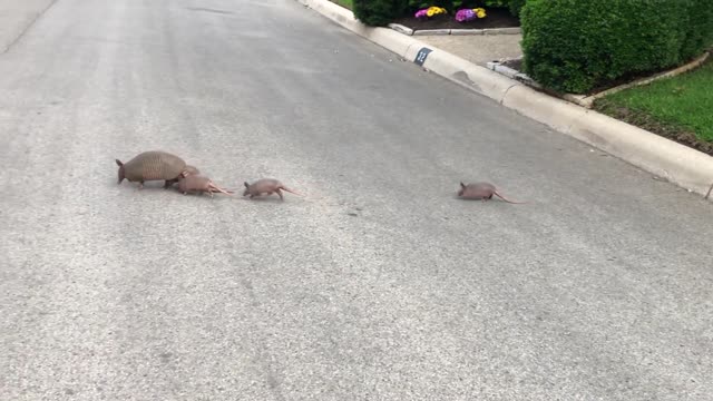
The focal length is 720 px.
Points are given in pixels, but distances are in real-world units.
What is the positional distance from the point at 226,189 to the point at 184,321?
2.28 meters

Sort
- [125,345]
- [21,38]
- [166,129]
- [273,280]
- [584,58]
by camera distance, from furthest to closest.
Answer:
[21,38] > [584,58] > [166,129] > [273,280] > [125,345]

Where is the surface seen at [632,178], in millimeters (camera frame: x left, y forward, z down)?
(-2772, 7207, -218)

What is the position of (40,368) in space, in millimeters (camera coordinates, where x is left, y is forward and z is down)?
(1508, 3424, 801)

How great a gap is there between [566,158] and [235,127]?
367 centimetres

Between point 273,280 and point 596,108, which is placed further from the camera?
point 596,108

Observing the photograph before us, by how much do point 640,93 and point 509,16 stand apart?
6.85 metres

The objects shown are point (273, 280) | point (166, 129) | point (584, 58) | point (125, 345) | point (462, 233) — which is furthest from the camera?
point (584, 58)

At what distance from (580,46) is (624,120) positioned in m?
1.25

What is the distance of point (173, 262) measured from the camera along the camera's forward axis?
4637 mm

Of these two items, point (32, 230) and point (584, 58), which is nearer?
point (32, 230)

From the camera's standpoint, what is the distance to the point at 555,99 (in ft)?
31.6

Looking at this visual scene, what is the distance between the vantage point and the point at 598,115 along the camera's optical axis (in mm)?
8750

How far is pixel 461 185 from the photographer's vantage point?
246 inches

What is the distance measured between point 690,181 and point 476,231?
8.76ft

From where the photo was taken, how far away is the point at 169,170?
582 centimetres

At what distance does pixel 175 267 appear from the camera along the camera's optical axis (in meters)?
4.56

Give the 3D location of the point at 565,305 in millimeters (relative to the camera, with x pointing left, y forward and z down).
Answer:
(-1293, 4438, 652)

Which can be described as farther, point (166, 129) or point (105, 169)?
point (166, 129)

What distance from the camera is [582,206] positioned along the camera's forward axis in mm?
6320

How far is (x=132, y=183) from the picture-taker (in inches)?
240

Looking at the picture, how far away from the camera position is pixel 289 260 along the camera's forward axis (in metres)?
4.80

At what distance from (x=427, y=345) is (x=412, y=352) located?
0.11 meters
